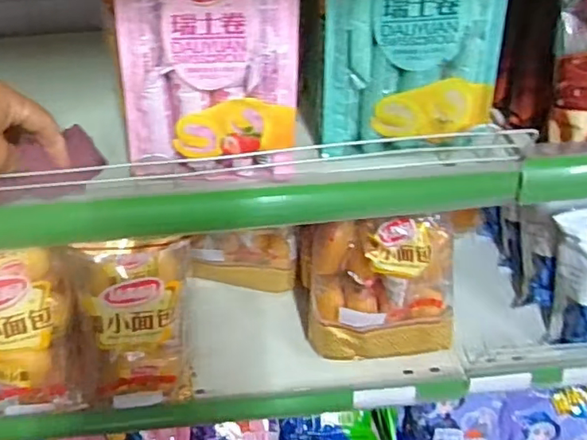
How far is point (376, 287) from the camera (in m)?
0.542
